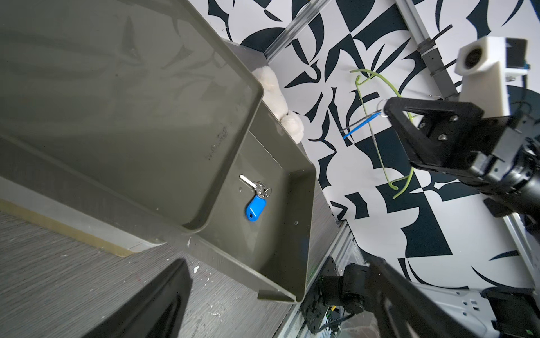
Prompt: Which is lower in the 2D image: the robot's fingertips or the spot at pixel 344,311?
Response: The spot at pixel 344,311.

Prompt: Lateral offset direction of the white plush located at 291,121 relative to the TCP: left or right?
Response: Right.

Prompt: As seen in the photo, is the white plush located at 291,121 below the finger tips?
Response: No.

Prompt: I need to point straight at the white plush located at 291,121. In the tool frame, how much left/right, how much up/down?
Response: Right: 0.044 m and down: 0.049 m.

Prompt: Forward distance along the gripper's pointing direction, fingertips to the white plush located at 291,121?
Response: 0.439 m.

